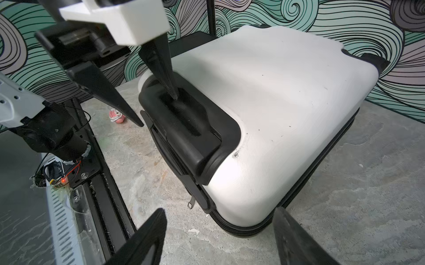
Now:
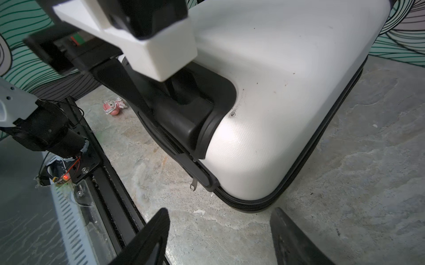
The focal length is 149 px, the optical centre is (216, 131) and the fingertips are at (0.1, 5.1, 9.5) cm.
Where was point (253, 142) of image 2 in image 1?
[250, 182]
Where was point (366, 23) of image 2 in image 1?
[354, 87]
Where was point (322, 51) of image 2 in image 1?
[317, 109]
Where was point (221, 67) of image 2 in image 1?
[230, 108]
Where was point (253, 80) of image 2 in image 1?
[255, 126]
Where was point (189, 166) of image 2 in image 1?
[191, 187]
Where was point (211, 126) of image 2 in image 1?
[217, 161]
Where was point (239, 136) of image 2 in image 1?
[239, 175]
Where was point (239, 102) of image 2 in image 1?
[242, 144]
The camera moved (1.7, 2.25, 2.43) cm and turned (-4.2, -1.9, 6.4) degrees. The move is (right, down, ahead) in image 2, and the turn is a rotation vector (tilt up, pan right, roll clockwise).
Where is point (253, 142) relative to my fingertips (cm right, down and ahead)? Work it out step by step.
Same point in image 1: (250, 182)
Lens distortion: small, but non-square pixels can throw off triangulation
Depth ~ 12.9 cm
Right of the camera = (x - centre x) * depth / focal length = (253 - 216) * 12.9 / 149 = 3.2 cm
Down from the camera = (y - centre y) * depth / focal length = (142 - 131) * 12.9 / 149 = 1.0 cm
Offset = (right, down, depth) - fingertips = (3.2, 1.0, 12.9) - (0.1, 5.1, 9.5) = (3.1, -4.1, 3.4) cm
Between the fingers? no
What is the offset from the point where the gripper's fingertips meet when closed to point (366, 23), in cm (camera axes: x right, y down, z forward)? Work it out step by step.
Same point in image 1: (354, 87)
Lens distortion: small, but non-square pixels can throw off triangulation
Depth ~ 17.2 cm
Right of the camera ~ 17.4 cm
Down from the camera ~ -11.7 cm
Offset = (right, down, depth) - fingertips = (17.4, -11.7, 17.2) - (0.1, 5.1, 9.5) = (17.3, -16.8, 7.7) cm
Between the fingers? no
